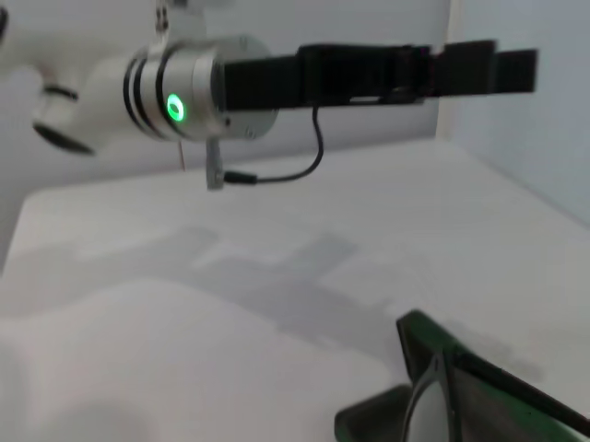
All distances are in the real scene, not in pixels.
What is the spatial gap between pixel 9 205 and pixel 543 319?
0.61 m

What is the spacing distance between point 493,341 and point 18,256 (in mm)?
450

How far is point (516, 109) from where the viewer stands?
2.182ft

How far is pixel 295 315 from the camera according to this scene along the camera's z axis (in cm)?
47.8

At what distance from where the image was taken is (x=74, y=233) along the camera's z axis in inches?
23.44

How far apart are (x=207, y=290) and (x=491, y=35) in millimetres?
462

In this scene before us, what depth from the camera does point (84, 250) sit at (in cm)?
56.8

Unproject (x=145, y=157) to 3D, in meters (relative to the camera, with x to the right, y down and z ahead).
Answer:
(-0.199, -0.083, 0.716)

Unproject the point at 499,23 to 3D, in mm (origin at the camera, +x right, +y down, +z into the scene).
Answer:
(234, -236, 666)

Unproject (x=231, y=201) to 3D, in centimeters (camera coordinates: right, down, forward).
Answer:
(-8.3, -2.5, 66.5)

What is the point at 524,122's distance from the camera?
0.66 m

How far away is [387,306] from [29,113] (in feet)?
1.52

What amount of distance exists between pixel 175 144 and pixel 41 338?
0.33 meters

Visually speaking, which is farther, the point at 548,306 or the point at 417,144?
the point at 417,144

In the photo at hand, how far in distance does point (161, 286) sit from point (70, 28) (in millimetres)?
317

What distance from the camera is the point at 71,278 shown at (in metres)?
0.52

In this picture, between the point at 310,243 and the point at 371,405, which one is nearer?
the point at 371,405

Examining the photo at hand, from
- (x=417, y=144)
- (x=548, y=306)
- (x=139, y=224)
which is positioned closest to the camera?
(x=548, y=306)

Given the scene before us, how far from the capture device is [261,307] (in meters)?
0.49

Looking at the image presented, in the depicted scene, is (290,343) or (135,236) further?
(135,236)

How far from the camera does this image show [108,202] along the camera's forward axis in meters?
0.66

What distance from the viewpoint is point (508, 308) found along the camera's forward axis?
48.5 cm

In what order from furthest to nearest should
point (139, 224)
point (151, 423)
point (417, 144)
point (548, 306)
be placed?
point (417, 144) → point (139, 224) → point (548, 306) → point (151, 423)
